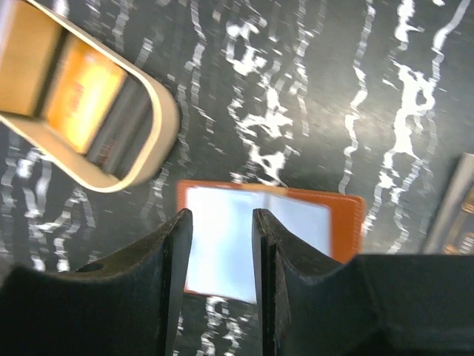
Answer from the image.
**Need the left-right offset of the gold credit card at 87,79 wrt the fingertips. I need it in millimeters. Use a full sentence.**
To line the gripper up with the gold credit card at 87,79, it needs to move 123 millimeters left.

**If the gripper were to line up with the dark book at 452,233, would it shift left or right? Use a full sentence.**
With the gripper as reference, the dark book at 452,233 sits to the right.

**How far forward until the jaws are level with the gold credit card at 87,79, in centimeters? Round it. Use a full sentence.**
The fingertips would draw level with the gold credit card at 87,79 after a forward move of 15 centimeters.

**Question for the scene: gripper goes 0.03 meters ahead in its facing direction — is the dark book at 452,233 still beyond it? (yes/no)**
No.

